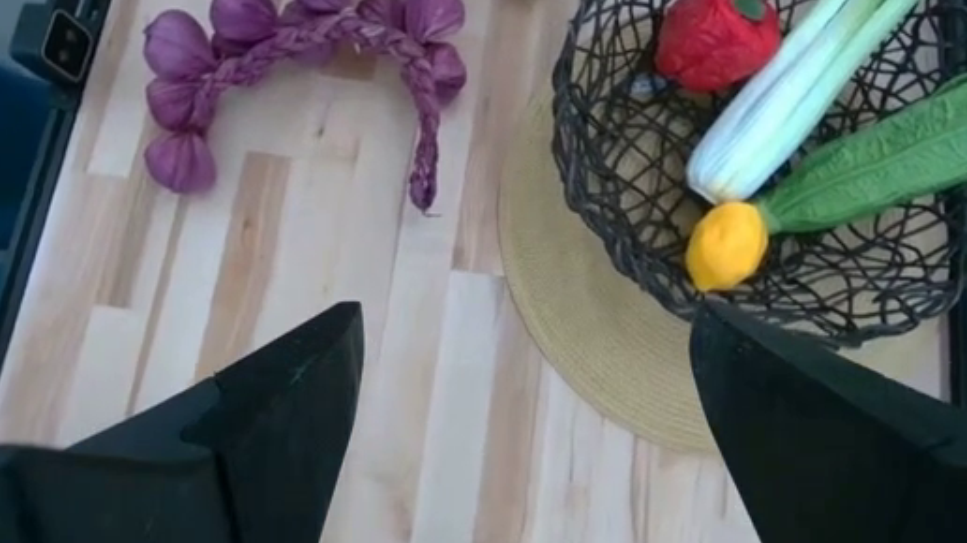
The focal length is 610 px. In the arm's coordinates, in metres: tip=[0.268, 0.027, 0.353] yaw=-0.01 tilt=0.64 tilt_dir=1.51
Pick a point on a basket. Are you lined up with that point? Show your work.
Basket: pixel (849, 283)
Going straight down, the gripper lands at: (464, 383)
Offset right in the picture ~ 0.284 m
Offset up in the picture ~ 0.072 m
Picture right, in the arm's axes = (cos(yaw), sin(yaw)) = (cos(-0.01), sin(-0.01)) = (1.000, -0.010)
Picture up, in the arm's axes = (-sin(yaw), cos(yaw)) = (0.010, 1.000)
Move = offset right * picture right + offset up * picture up = 0.284 * (1.000, -0.010) + 0.072 * (0.010, 1.000) = (0.285, 0.069) m
Target = tip + move = (0.268, 0.027) + (0.285, 0.069) = (0.553, 0.096) m
Length of the move = sqrt(0.285**2 + 0.069**2) = 0.293 m
Lined up (within 0.02 m)? 0.293 >= 0.02, so no
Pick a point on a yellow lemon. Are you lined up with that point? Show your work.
Yellow lemon: pixel (729, 240)
Going straight down, the gripper lands at: (464, 383)
Offset right in the picture ~ 0.183 m
Offset up in the picture ~ 0.096 m
Picture right, in the arm's axes = (cos(yaw), sin(yaw)) = (cos(-0.01), sin(-0.01)) = (1.000, -0.010)
Picture up, in the arm's axes = (-sin(yaw), cos(yaw)) = (0.010, 1.000)
Move = offset right * picture right + offset up * picture up = 0.183 * (1.000, -0.010) + 0.096 * (0.010, 1.000) = (0.184, 0.094) m
Target = tip + move = (0.268, 0.027) + (0.184, 0.094) = (0.452, 0.121) m
Length of the move = sqrt(0.184**2 + 0.094**2) = 0.207 m
Lined up (within 0.02 m)? 0.207 >= 0.02, so no
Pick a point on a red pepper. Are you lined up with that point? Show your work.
Red pepper: pixel (720, 27)
Going straight down, the gripper lands at: (464, 383)
Offset right in the picture ~ 0.176 m
Offset up in the picture ~ 0.242 m
Picture right, in the arm's axes = (cos(yaw), sin(yaw)) = (cos(-0.01), sin(-0.01)) = (1.000, -0.010)
Picture up, in the arm's axes = (-sin(yaw), cos(yaw)) = (0.010, 1.000)
Move = offset right * picture right + offset up * picture up = 0.176 * (1.000, -0.010) + 0.242 * (0.010, 1.000) = (0.178, 0.240) m
Target = tip + move = (0.268, 0.027) + (0.178, 0.240) = (0.446, 0.267) m
Length of the move = sqrt(0.178**2 + 0.240**2) = 0.299 m
Lined up (within 0.02 m)? 0.299 >= 0.02, so no
